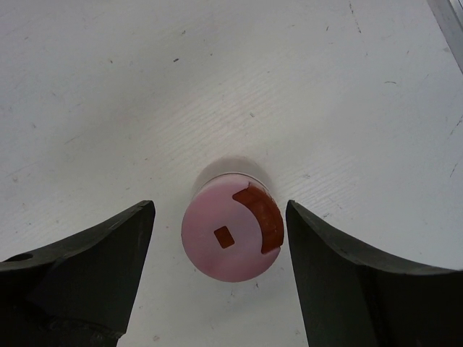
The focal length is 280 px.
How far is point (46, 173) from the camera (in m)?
0.231
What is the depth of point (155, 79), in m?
0.223
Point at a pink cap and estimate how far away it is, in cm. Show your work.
Location: (232, 225)
Endpoints: (202, 187), (261, 272)
Size in the image = sqrt((261 - 202)^2 + (272 - 187)^2) = 103 px
Physical size: about 4.7 cm
Depth = focal length * physical size / size in the image = 280 * 4.7 / 103 = 12.8 cm
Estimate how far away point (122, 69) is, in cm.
22.3
